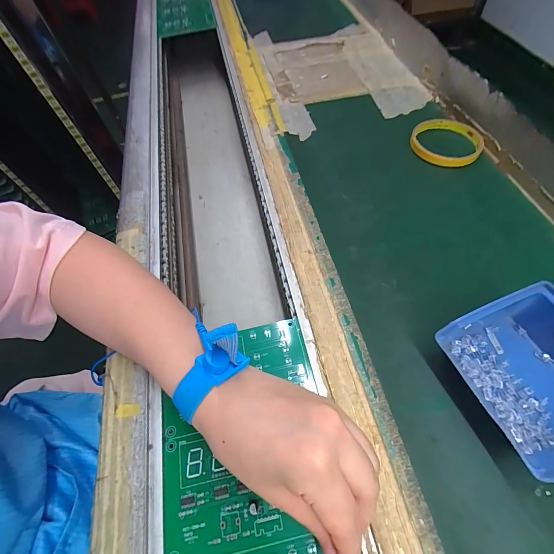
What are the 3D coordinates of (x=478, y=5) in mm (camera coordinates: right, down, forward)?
(1090, -1473, 1661)

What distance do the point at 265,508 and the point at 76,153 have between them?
1011 mm

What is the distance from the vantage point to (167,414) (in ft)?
0.83

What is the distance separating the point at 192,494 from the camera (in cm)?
22.0

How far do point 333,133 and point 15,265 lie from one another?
15.22 inches

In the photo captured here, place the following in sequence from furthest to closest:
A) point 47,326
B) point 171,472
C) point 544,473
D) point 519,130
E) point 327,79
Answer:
1. point 327,79
2. point 519,130
3. point 47,326
4. point 171,472
5. point 544,473

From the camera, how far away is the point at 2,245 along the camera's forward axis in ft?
0.75

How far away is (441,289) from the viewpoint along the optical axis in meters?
0.29

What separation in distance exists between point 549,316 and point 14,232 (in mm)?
417

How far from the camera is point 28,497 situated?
0.873 feet

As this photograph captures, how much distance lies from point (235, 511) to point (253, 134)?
17.10 inches

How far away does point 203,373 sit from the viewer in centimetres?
19.4

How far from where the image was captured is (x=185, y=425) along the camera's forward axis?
246 mm

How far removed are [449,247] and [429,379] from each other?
0.15 metres

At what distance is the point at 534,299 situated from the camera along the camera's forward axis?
236 millimetres

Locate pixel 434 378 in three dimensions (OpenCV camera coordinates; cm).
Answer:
(12.5, 8.1, 24.4)

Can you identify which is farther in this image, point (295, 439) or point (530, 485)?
point (530, 485)

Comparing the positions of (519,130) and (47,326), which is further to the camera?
(519,130)

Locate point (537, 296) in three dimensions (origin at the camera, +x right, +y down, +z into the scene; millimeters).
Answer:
(198, 15, 233)

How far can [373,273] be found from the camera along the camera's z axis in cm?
30.0

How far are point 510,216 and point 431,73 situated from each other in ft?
0.86

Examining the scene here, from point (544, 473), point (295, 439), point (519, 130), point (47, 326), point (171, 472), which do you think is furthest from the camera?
point (519, 130)

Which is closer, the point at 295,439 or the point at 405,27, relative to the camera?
the point at 295,439
